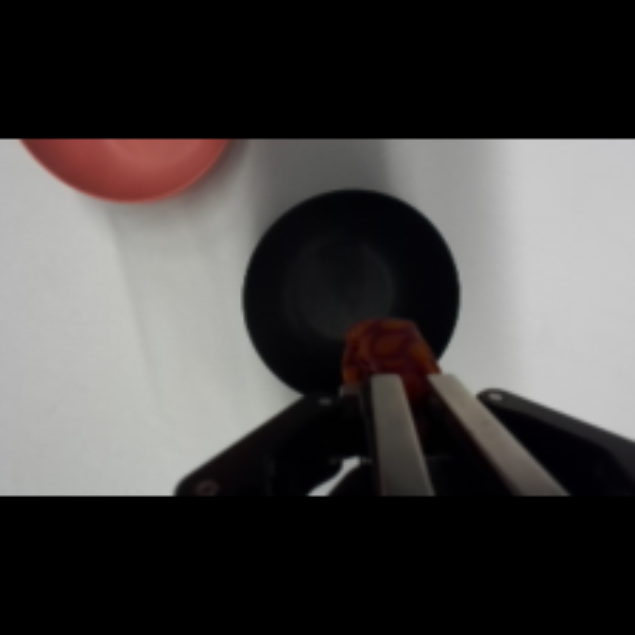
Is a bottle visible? no
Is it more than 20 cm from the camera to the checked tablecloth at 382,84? This photo doesn't show any checked tablecloth.
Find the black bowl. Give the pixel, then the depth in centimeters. 304,284, 32.8 cm
